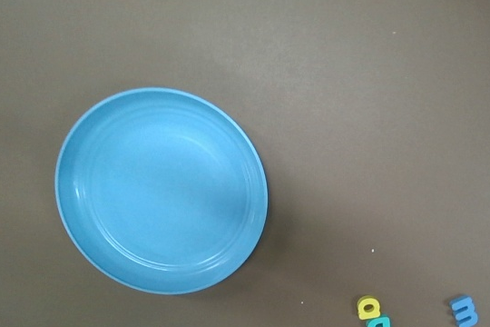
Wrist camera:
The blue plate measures 196 mm across.
